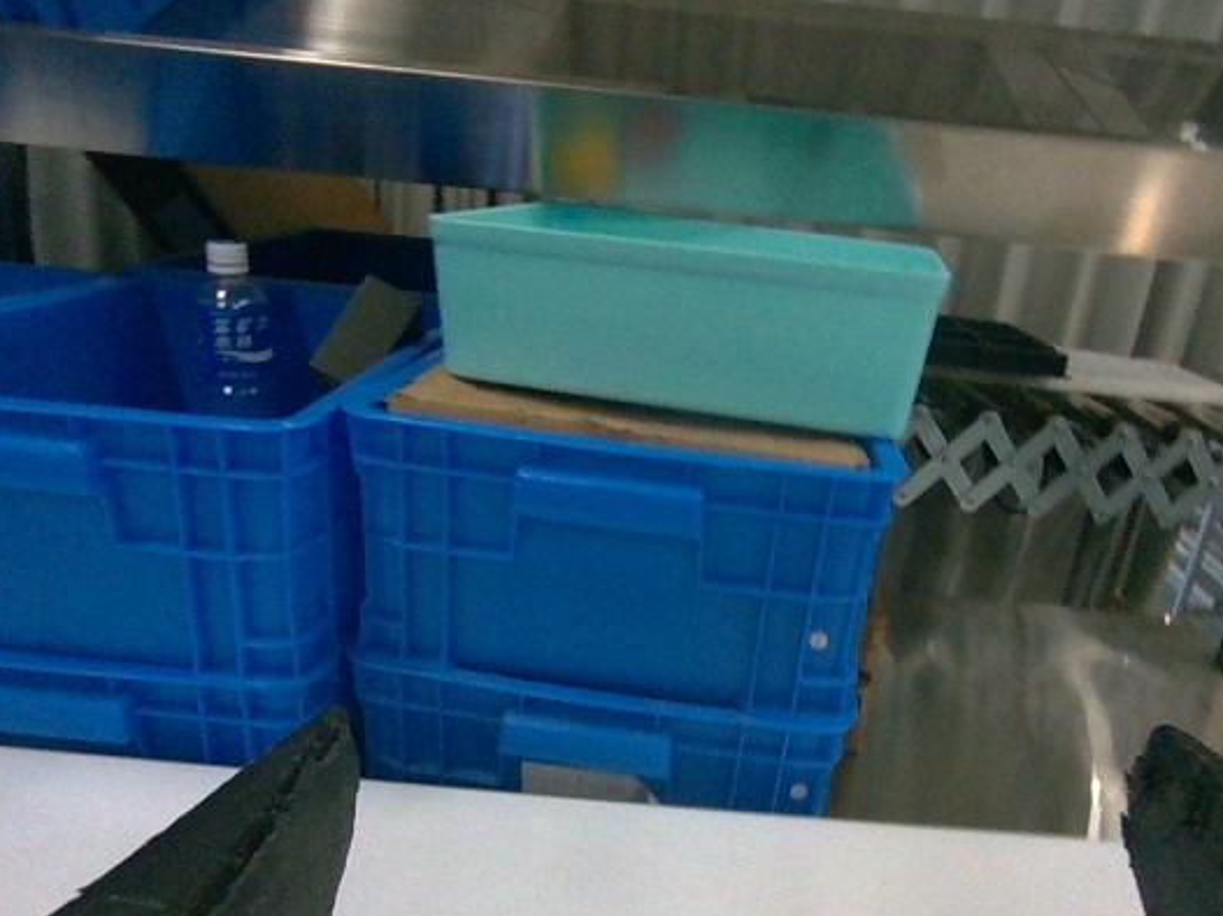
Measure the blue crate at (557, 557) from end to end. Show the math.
Physical size ≈ 29.3 cm
Edge pixels: (365, 543), (869, 580)
Size in the image = √((869 − 365)² + (580 − 543)²) = 505 px
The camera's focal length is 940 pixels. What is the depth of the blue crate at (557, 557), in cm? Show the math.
Distance = focal length × physical size / size in the image = 940 × 29.3 / 505 = 54.5 cm
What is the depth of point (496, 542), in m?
0.536
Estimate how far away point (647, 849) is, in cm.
51.5
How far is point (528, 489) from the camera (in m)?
0.508
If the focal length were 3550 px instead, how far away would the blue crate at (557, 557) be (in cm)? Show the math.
Distance = focal length × physical size / size in the image = 3550 × 29.3 / 505 = 206.0 cm
